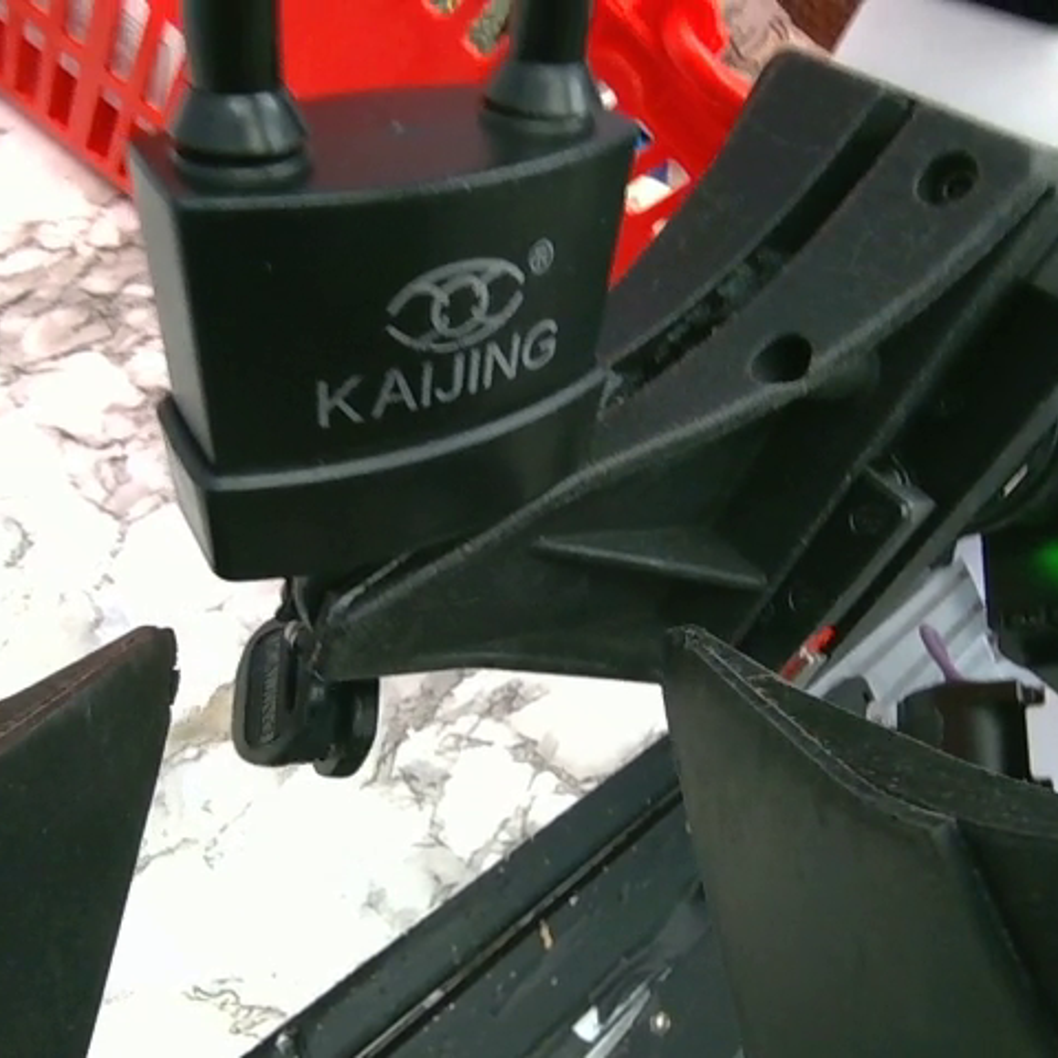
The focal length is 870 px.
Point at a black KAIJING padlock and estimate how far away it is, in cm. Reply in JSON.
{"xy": [382, 263], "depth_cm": 8.5}
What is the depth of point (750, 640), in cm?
16.1
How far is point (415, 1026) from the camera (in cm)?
35.6
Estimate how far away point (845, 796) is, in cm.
8.1
